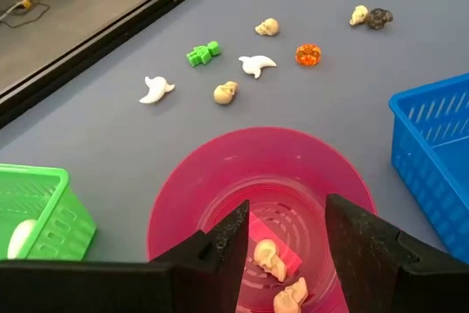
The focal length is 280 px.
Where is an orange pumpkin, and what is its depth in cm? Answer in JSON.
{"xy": [307, 53], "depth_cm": 26.6}
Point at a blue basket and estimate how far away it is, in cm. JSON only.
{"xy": [462, 146], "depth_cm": 20.3}
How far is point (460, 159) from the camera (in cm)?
19.7
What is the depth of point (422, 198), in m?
0.173
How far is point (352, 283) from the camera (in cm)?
8.1
